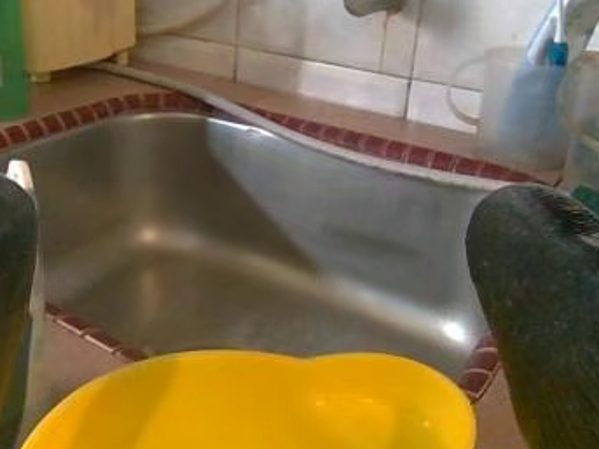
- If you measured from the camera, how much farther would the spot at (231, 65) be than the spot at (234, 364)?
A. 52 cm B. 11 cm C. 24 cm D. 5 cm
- A
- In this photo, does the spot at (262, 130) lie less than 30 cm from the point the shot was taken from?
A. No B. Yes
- A
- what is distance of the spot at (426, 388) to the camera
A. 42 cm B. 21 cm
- B
